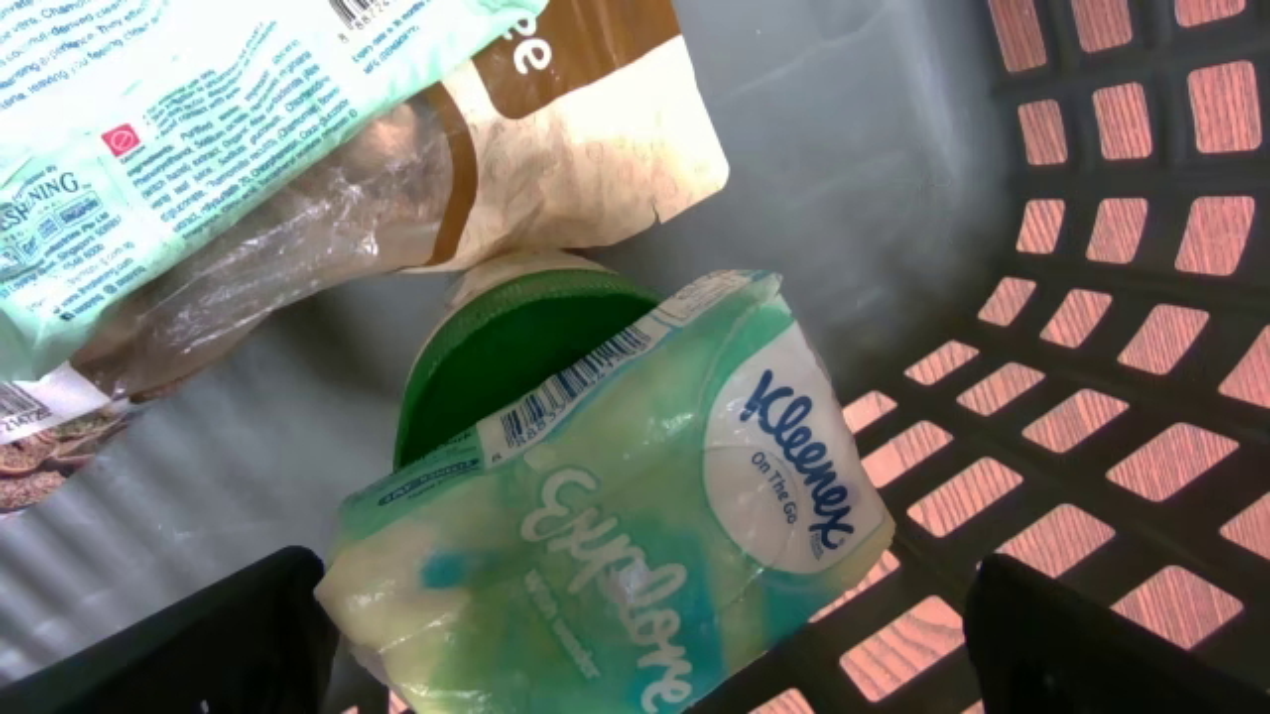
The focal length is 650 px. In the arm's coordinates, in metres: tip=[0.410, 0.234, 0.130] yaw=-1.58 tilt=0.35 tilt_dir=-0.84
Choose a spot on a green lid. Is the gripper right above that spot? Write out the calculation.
Green lid: pixel (548, 316)
Where the gripper would land: (630, 586)
Gap right in the picture: about -0.008 m
Gap up in the picture: about 0.037 m
Picture right, in the arm's axes = (cos(yaw), sin(yaw)) = (cos(-1.58), sin(-1.58)) = (-0.009, -1.000)
Picture up, in the arm's axes = (-sin(yaw), cos(yaw)) = (1.000, -0.009)
Move = gap right * picture right + gap up * picture up = -0.008 * (-0.009, -1.000) + 0.037 * (1.000, -0.009) = (0.037, 0.008) m
Goal = tip + move = (0.410, 0.234) + (0.037, 0.008) = (0.447, 0.242) m
Distance to move = sqrt(0.037^2 + 0.008^2) = 0.038 m
Lined up (within 0.02 m)? 0.038 >= 0.02, so no
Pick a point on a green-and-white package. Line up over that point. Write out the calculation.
Green-and-white package: pixel (628, 532)
Where the gripper would land: (630, 586)
Gap right in the picture: about -0.003 m
Gap up in the picture: about 0.013 m
Picture right, in the arm's axes = (cos(yaw), sin(yaw)) = (cos(-1.58), sin(-1.58)) = (-0.009, -1.000)
Picture up, in the arm's axes = (-sin(yaw), cos(yaw)) = (1.000, -0.009)
Move = gap right * picture right + gap up * picture up = -0.003 * (-0.009, -1.000) + 0.013 * (1.000, -0.009) = (0.013, 0.003) m
Goal = tip + move = (0.410, 0.234) + (0.013, 0.003) = (0.423, 0.237) m
Distance to move = sqrt(0.013^2 + 0.003^2) = 0.013 m
Lined up to begin with (within 0.02 m)? 0.013 < 0.02, so yes
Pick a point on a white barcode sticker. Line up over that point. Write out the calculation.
White barcode sticker: pixel (54, 399)
Where the gripper would land: (630, 586)
Gap right in the picture: about -0.107 m
Gap up in the picture: about 0.014 m
Picture right, in the arm's axes = (cos(yaw), sin(yaw)) = (cos(-1.58), sin(-1.58)) = (-0.009, -1.000)
Picture up, in the arm's axes = (-sin(yaw), cos(yaw)) = (1.000, -0.009)
Move = gap right * picture right + gap up * picture up = -0.107 * (-0.009, -1.000) + 0.014 * (1.000, -0.009) = (0.015, 0.107) m
Goal = tip + move = (0.410, 0.234) + (0.015, 0.107) = (0.425, 0.341) m
Distance to move = sqrt(0.015^2 + 0.107^2) = 0.108 m
Lined up to begin with (within 0.02 m)? 0.108 >= 0.02, so no
